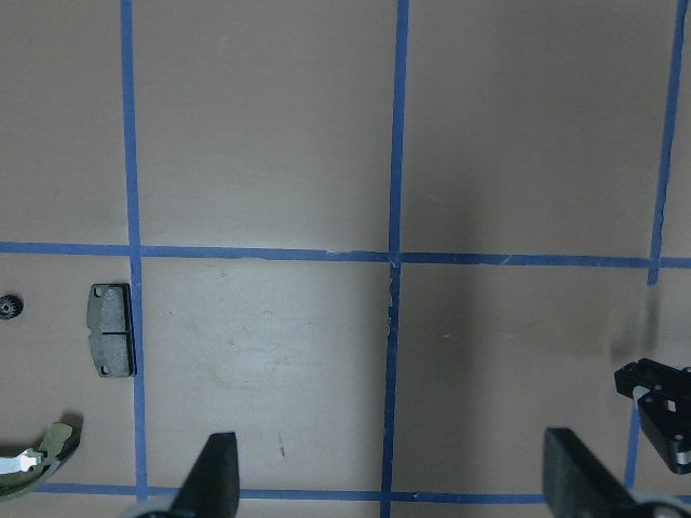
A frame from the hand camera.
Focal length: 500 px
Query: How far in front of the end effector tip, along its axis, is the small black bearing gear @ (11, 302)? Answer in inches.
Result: 11.8
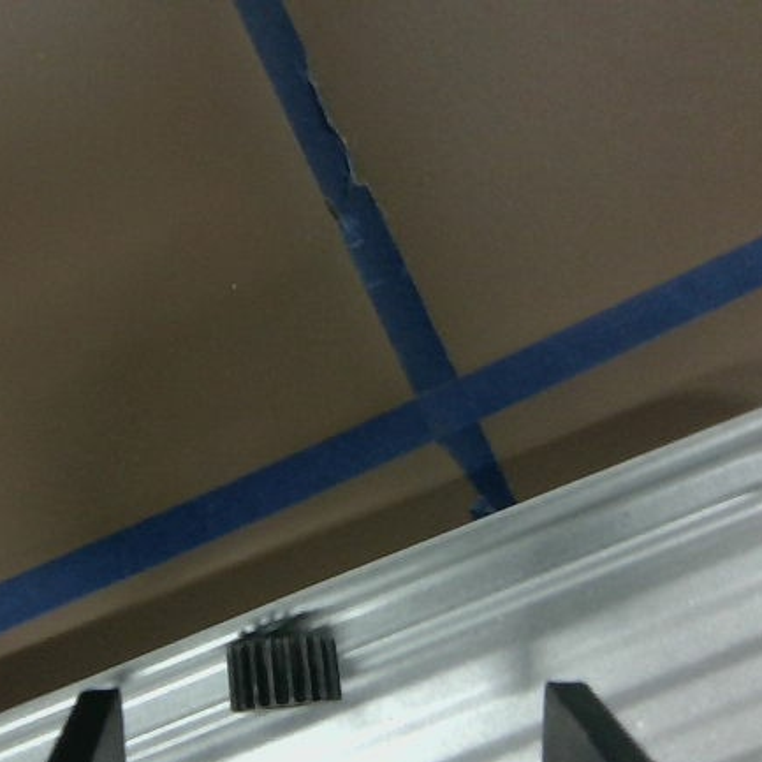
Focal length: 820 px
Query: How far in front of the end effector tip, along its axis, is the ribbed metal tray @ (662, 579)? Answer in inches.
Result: 0.5
